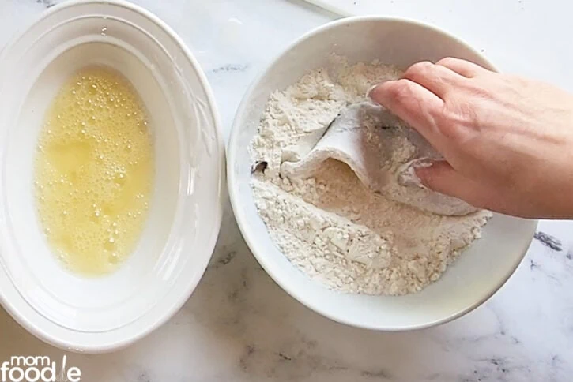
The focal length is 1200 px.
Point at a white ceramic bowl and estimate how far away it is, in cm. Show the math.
Position in the image: (367, 308)
Edge pixels: (307, 35), (431, 324)
Size in the image = sqrt((431 - 307)^2 + (324 - 35)^2) = 314 px
Real size: about 20.5 cm
Depth = focal length * real size / size in the image = 1200 * 20.5 / 314 = 78.3 cm
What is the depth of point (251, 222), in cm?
78.2
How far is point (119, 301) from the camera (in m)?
0.78
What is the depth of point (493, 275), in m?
0.78
